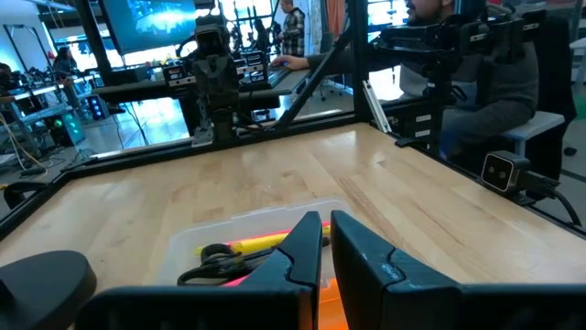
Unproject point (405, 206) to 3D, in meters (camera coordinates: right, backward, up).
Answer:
(0.149, -0.403, -0.052)

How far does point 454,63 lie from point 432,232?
0.590m

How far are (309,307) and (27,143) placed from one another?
4.490 m

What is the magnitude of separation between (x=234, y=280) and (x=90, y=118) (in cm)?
492.8

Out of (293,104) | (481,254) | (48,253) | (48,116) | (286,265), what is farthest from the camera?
(48,116)

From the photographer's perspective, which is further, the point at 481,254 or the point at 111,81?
the point at 111,81

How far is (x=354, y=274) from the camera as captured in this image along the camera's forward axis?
0.256ft

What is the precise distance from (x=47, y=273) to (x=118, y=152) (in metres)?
0.481

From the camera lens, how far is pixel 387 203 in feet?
1.372

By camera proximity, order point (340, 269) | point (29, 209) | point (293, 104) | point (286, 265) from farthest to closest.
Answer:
point (293, 104) > point (29, 209) > point (340, 269) > point (286, 265)

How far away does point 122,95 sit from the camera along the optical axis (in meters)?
1.082

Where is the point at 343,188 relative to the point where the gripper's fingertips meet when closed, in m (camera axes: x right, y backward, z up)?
(0.067, -0.363, -0.013)

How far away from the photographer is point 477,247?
31.9cm

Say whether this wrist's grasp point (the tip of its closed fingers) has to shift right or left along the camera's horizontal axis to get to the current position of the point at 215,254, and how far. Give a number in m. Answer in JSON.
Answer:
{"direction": "left", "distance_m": 0.101}

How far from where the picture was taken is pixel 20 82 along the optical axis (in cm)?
342.2

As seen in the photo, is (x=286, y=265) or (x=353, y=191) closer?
(x=286, y=265)

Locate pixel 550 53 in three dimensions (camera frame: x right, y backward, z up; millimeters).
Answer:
(798, -919, 358)

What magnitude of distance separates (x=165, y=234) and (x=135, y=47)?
0.917 m

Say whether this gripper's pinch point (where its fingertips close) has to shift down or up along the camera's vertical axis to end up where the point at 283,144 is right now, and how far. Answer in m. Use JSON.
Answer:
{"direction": "up", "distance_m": 0.075}

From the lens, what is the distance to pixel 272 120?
816mm

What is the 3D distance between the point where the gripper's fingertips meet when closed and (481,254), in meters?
0.281

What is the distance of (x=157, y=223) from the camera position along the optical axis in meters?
0.452

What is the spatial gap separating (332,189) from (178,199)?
26.7 centimetres

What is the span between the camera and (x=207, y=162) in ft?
2.157

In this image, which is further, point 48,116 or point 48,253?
point 48,116

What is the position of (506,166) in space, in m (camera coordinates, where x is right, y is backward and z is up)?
(0.272, -0.379, 0.002)

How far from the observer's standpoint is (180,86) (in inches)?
21.55
